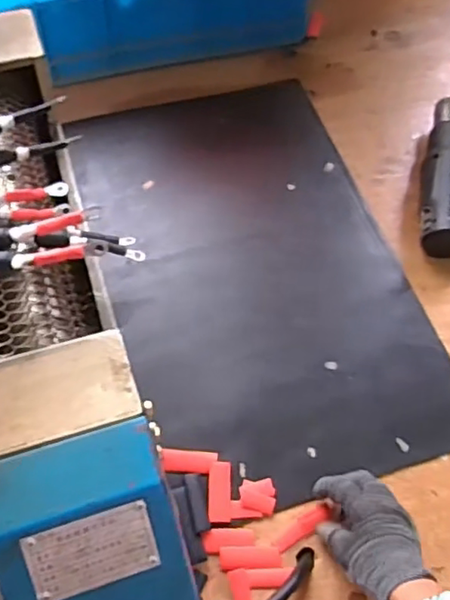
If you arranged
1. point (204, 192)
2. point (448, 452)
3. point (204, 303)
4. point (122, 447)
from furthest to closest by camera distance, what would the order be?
1. point (204, 192)
2. point (204, 303)
3. point (448, 452)
4. point (122, 447)

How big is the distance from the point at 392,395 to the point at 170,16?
0.58m

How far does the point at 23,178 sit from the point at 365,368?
1.382 ft

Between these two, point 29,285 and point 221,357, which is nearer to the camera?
point 29,285

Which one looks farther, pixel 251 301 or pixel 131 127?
pixel 131 127

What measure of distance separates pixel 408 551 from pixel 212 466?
0.677ft

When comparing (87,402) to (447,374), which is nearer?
(87,402)

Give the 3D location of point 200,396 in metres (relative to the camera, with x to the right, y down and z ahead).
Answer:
(-0.028, 0.109, 0.669)

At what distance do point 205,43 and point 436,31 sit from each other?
37.5 centimetres

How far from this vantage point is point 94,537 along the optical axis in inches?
15.55

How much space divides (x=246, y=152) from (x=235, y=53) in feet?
0.62

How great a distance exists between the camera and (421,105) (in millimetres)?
887

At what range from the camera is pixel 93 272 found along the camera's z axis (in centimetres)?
56.7

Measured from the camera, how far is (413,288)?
2.462ft

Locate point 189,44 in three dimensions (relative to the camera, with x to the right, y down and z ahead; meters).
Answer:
(-0.052, -0.372, 0.876)

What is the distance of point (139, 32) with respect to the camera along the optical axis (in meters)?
0.83

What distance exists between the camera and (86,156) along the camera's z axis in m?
0.80

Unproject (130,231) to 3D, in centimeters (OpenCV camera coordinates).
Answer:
(-11.9, -8.7, 75.6)

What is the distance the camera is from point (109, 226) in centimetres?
75.3

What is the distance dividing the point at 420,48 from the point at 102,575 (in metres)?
0.89

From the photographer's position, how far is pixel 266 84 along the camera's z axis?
2.878 feet

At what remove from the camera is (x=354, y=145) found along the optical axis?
0.84 metres

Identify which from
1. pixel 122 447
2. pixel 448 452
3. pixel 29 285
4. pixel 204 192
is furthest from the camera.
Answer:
pixel 204 192
